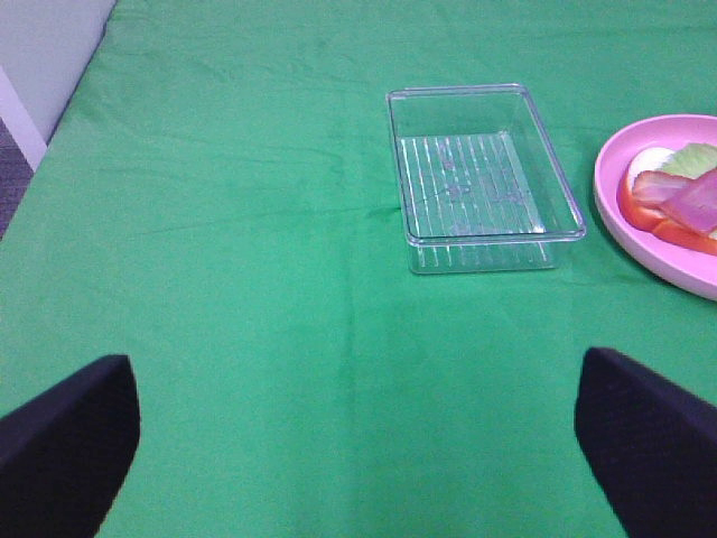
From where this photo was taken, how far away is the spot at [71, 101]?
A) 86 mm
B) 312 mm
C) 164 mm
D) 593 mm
D) 593 mm
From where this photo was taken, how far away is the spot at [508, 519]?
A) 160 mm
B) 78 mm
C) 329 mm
C) 329 mm
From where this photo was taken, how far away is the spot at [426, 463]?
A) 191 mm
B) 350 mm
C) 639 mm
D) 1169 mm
B) 350 mm
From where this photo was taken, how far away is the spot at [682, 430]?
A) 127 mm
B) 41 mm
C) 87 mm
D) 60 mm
C) 87 mm
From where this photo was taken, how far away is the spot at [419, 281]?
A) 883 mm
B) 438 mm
B) 438 mm
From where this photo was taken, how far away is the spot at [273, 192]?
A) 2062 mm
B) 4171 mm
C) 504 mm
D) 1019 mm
C) 504 mm
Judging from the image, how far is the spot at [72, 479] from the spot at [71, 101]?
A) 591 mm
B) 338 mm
A) 591 mm
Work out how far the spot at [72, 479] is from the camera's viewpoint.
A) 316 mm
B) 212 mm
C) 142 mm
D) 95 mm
D) 95 mm
